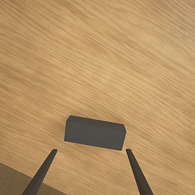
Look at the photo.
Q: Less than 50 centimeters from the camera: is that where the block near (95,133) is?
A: Yes
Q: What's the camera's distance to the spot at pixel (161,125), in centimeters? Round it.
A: The camera is 21 centimeters from the spot at pixel (161,125).
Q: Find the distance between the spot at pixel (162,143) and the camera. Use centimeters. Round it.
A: Close to 22 centimeters.
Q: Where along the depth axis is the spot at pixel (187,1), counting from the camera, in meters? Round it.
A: Roughly 0.16 meters from the viewpoint.
